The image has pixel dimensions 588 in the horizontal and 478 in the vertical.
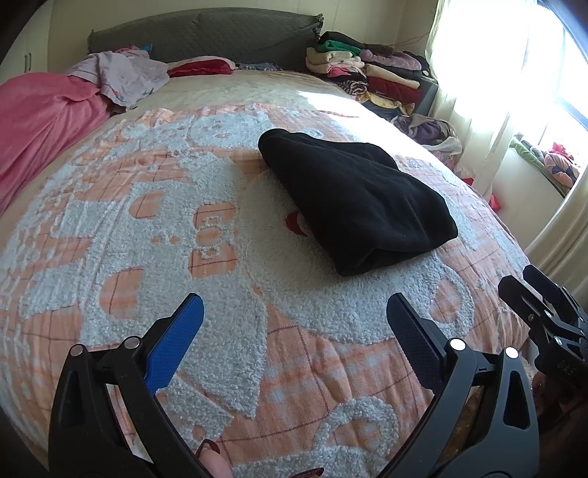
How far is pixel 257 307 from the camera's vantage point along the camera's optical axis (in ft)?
0.56

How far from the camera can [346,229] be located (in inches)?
7.24

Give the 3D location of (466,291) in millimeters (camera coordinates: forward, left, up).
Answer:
(218, -219, -72)

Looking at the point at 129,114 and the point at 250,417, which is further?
the point at 129,114

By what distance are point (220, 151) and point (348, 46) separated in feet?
5.56

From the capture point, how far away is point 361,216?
0.621 ft

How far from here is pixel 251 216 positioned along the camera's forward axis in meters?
0.25

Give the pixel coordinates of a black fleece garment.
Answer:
[353, 199]

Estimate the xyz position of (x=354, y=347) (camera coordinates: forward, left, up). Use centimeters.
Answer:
(16.1, -4.9, -9.0)

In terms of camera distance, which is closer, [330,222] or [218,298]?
[218,298]

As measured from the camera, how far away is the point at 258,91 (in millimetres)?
767

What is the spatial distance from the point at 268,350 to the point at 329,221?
11.8 cm

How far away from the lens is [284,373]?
14.0 cm

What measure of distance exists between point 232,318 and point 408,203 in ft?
0.68

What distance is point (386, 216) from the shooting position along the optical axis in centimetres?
20.5

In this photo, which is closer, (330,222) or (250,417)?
(250,417)

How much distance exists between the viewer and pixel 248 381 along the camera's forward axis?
132mm

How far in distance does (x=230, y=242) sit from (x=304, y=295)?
0.09 m
